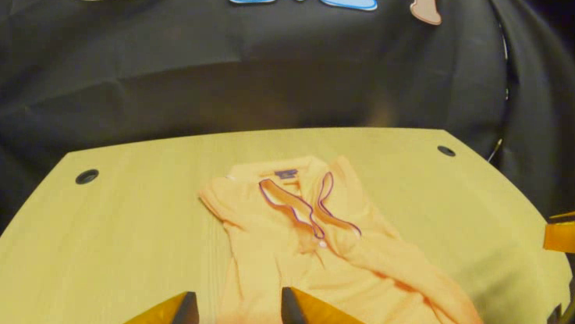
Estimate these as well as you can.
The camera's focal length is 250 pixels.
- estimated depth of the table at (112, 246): 10 inches
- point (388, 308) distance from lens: 8 inches
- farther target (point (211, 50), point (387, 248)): point (211, 50)
